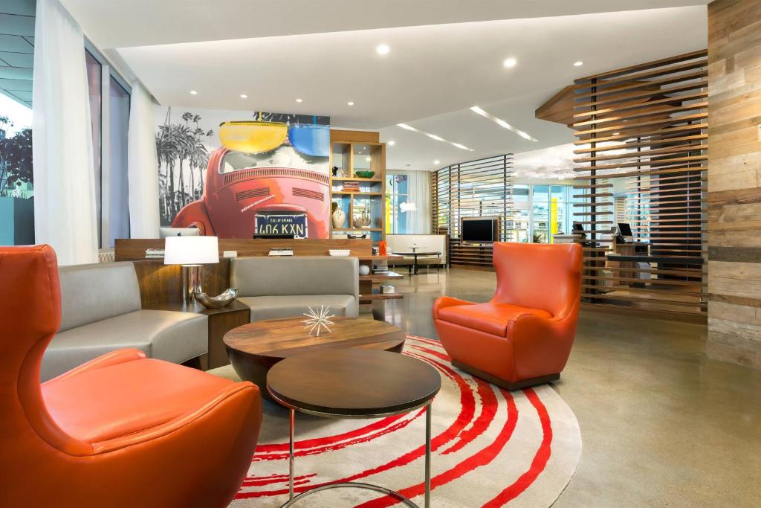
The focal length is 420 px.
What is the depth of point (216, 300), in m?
3.143
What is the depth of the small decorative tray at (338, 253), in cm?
464.5
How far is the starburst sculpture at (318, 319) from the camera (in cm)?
263.3
